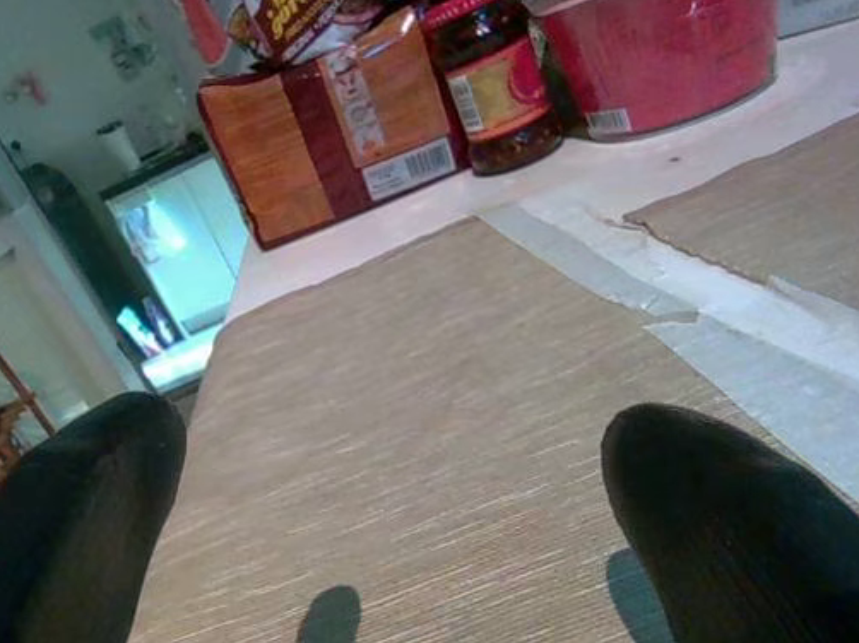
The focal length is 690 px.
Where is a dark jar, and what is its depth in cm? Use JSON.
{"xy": [478, 31], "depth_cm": 41.1}
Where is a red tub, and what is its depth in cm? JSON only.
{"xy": [668, 43], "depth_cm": 35.9}
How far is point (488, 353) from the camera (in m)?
0.25
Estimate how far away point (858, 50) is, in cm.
36.8
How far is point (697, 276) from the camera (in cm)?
23.5
